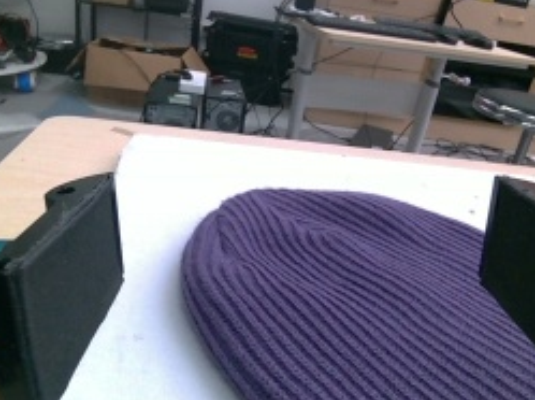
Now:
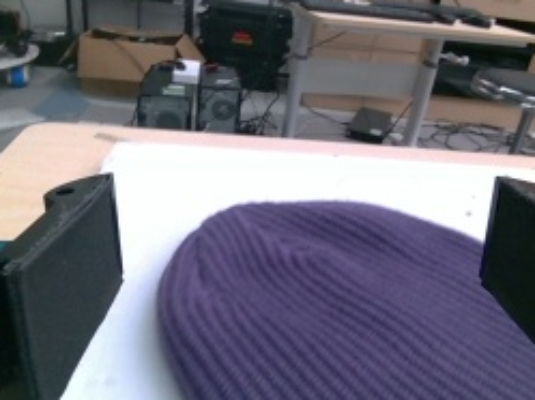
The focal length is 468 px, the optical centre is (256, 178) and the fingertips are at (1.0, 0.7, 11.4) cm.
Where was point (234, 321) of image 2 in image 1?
[256, 285]
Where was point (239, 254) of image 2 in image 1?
[257, 231]
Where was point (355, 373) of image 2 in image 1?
[369, 334]
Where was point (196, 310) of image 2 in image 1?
[220, 274]
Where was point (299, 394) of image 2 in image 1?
[317, 349]
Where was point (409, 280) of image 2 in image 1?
[417, 261]
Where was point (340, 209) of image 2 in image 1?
[351, 197]
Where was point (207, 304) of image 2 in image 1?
[230, 270]
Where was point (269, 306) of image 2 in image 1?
[287, 275]
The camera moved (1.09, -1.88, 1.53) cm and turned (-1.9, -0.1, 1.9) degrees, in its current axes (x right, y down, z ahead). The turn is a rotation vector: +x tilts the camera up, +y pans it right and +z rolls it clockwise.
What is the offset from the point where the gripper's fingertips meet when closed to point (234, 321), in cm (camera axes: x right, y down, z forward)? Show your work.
Same point in image 1: (256, 285)
Lens distortion: small
Without the rotation = (256, 285) rotated by (1.9, 0.1, -1.9) degrees = (260, 269)
Disparity in y = 269 - 321 = -52 px
Pixels from centre = 269 - 178 = 91 px
Depth = (focal length * move down - pixels from centre * move ahead) / disparity = (468 * (-1.88) - 91 * 1.53) / (-52) = (-879.84 - 139.23) / (-52) = -1019.07 / (-52) = 19.6 cm
Right of the camera = (x - centre x) * depth / focal length = (234 - 256) * 19.6 / 468 = -0.9 cm
Down from the camera = (y - centre y) * depth / focal length = (321 - 178) * 19.6 / 468 = 6.0 cm
Offset = (right, down, depth) - fingertips = (-0.9, 6.0, 19.6) - (1.0, 0.7, 11.4) = (-1.9, 5.3, 8.2) cm
Between the fingers? no
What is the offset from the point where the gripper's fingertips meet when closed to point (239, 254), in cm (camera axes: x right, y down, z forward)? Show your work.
Same point in image 1: (257, 231)
Lens distortion: small
Without the rotation = (257, 231) rotated by (1.9, 0.1, -1.9) degrees = (259, 215)
Disparity in y = 215 - 254 = -39 px
Pixels from centre = 215 - 178 = 37 px
Depth = (focal length * move down - pixels from centre * move ahead) / disparity = (468 * (-1.88) - 37 * 1.53) / (-39) = (-879.84 - 56.61) / (-39) = -936.45 / (-39) = 24.0 cm
Right of the camera = (x - centre x) * depth / focal length = (239 - 256) * 24.0 / 468 = -0.9 cm
Down from the camera = (y - centre y) * depth / focal length = (254 - 178) * 24.0 / 468 = 3.9 cm
Offset = (right, down, depth) - fingertips = (-0.9, 3.9, 24.0) - (1.0, 0.7, 11.4) = (-1.9, 3.2, 12.6) cm
Between the fingers? no
